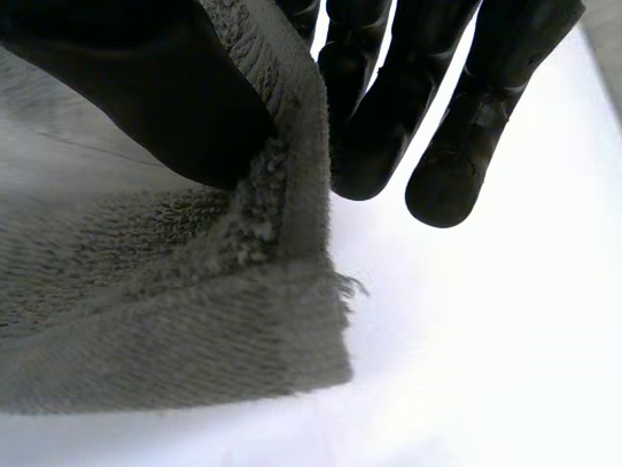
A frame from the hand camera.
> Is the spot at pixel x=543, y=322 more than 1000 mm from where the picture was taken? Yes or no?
no
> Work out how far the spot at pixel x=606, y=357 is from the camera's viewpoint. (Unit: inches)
18.4 in
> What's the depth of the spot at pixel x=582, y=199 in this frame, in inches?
20.1 in
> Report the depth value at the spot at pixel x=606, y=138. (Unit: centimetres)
56.5 cm
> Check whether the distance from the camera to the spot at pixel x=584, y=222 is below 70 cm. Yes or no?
yes
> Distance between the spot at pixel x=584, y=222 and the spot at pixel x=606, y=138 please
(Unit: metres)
0.138 m
